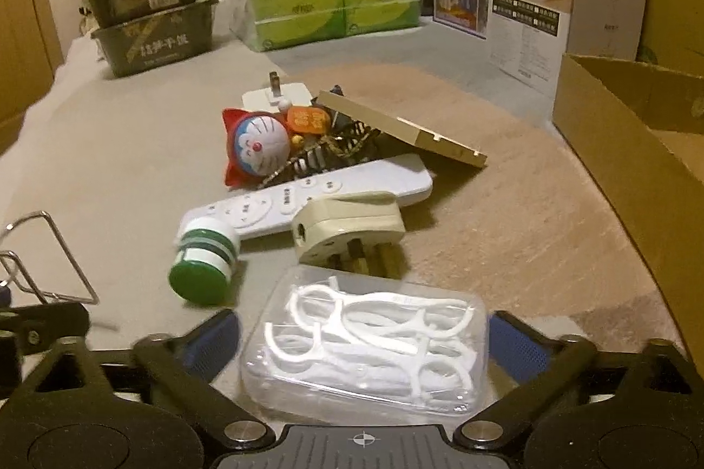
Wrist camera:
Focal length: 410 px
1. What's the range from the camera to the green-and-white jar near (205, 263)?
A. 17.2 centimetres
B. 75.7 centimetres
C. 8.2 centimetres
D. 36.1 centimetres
A.
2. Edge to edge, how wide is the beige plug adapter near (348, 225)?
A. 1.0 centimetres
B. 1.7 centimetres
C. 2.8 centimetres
C.
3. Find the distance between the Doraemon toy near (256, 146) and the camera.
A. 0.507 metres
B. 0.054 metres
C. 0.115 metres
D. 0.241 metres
D.
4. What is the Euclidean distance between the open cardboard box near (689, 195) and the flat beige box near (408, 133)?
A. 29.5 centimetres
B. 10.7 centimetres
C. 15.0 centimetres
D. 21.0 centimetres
C.
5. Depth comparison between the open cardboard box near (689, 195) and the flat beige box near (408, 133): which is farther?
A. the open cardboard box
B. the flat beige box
B.
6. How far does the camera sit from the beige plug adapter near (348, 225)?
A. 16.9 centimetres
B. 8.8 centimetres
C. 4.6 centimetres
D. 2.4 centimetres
A.
